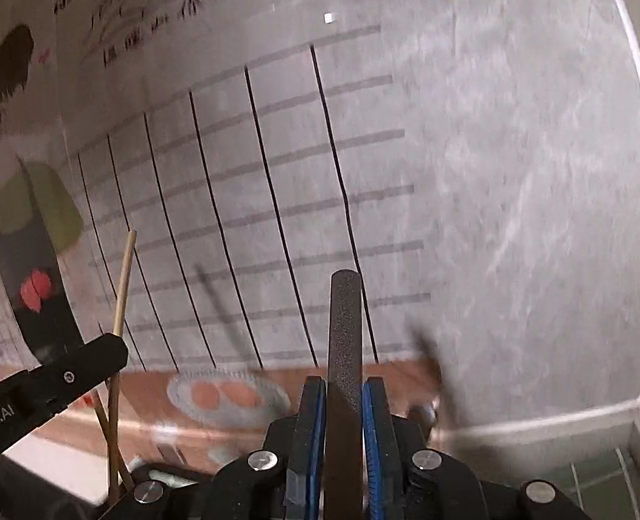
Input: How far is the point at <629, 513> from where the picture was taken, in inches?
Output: Roughly 4.8 inches from the viewpoint.
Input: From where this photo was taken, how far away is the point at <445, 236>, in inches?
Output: The point at <445, 236> sits about 7.5 inches away.
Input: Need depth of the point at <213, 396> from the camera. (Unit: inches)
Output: That's 10.7 inches.
